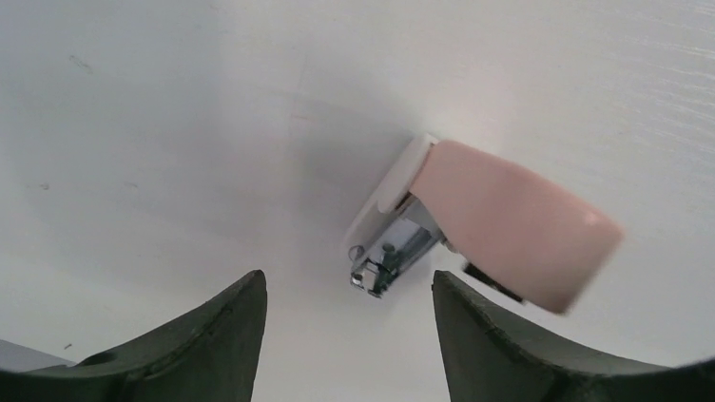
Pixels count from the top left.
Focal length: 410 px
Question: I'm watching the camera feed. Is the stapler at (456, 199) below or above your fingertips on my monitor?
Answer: Above.

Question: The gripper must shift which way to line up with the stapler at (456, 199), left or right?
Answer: Right.

